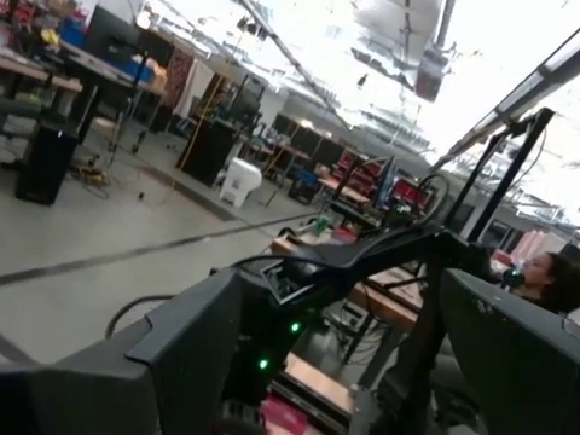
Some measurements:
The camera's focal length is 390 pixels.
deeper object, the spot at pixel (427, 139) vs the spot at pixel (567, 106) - The spot at pixel (427, 139).
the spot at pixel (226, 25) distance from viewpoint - 18.2 ft.
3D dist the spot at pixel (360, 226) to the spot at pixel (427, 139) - 9.3 ft.
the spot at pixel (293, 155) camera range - 18.9 ft.
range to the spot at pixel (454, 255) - 1.8 ft.
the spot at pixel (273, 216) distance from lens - 19.7 ft.
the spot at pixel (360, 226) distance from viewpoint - 9.7 ft.
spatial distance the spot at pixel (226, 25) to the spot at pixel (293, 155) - 6.6 ft.
